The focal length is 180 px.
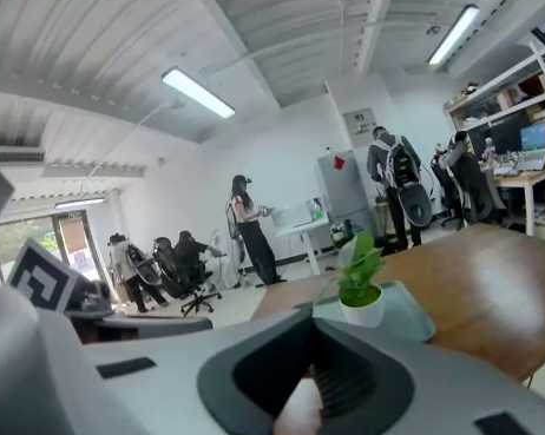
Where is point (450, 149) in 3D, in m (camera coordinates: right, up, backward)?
(1.501, 0.609, -1.012)

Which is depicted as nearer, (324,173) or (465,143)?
(465,143)

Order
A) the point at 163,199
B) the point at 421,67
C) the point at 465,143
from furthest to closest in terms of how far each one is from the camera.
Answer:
the point at 163,199 → the point at 421,67 → the point at 465,143

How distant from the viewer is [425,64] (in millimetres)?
1914

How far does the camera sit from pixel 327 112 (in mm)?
2658

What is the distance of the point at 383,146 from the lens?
5.224 feet

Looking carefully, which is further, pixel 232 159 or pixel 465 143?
pixel 232 159

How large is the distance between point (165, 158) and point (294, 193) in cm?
305.2

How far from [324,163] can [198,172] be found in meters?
2.544

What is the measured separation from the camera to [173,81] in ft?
4.606

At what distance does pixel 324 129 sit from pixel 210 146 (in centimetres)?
219.5

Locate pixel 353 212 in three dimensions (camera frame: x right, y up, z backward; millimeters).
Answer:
(1081, 63, -2230)

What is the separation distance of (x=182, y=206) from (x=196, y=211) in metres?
0.394

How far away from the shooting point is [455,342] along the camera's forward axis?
174 millimetres

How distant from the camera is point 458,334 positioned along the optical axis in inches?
7.22

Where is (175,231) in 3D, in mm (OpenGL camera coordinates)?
(-2149, -309, -3824)

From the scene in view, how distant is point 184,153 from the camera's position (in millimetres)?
3597

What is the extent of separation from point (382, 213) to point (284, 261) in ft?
6.182

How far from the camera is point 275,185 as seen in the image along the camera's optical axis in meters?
3.072

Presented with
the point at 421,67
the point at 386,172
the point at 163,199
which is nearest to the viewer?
the point at 386,172

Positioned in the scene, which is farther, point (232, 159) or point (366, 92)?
point (232, 159)

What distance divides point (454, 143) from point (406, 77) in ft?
7.864

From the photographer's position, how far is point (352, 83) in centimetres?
229.0
